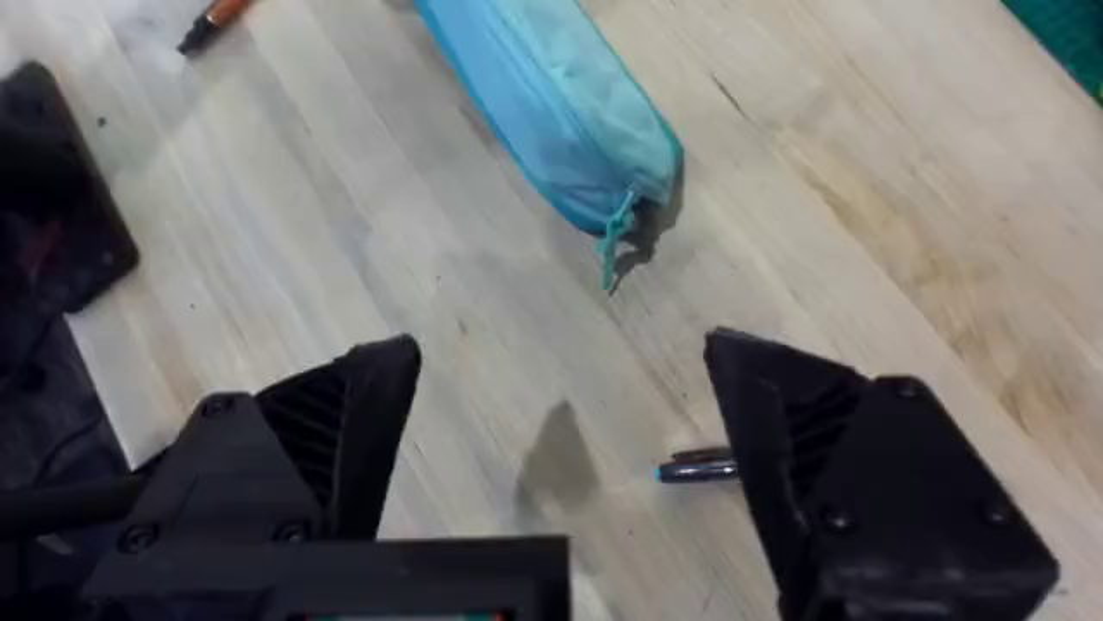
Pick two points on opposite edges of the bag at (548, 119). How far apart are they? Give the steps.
Real size: about 7.5 cm
Edges: (508, 148), (622, 68)
Apparent size = sqrt((622 - 508)^2 + (148 - 68)^2) = 139 px
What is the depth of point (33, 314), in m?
0.443
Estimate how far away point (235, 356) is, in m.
0.411
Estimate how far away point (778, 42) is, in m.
0.373
